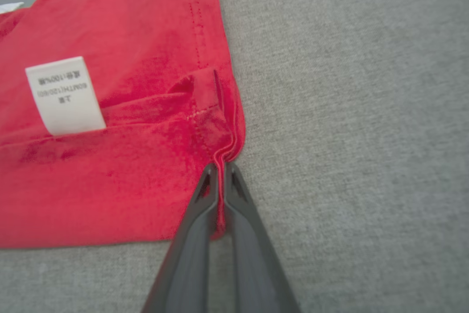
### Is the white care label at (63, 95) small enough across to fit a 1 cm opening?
no

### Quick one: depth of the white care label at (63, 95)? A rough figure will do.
Maybe 10 cm.

